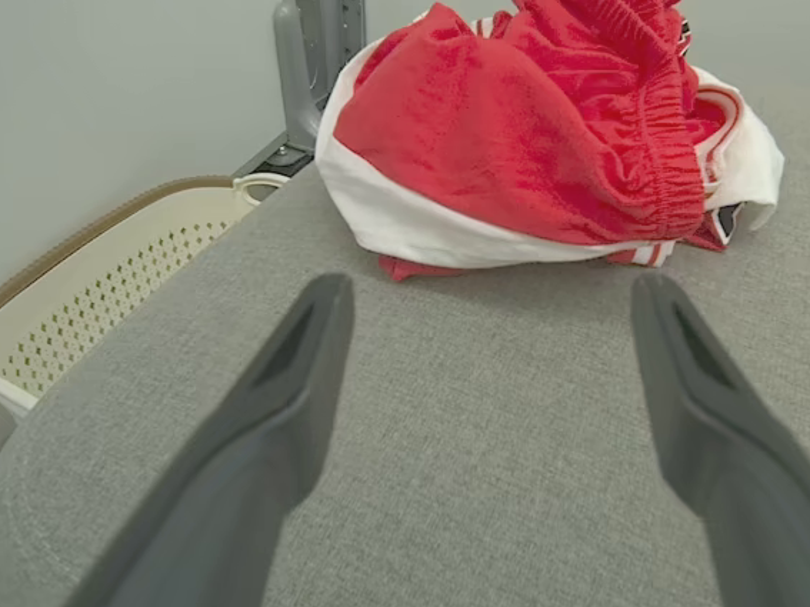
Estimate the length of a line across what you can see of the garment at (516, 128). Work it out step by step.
True span ≈ 18.3 cm
Edge pixels: (352, 227), (686, 26)
Apparent span = √((686 - 352)² + (227 - 26)²) = 390 px
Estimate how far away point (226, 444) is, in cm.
7.5
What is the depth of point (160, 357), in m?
0.278
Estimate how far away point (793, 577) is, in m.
0.062
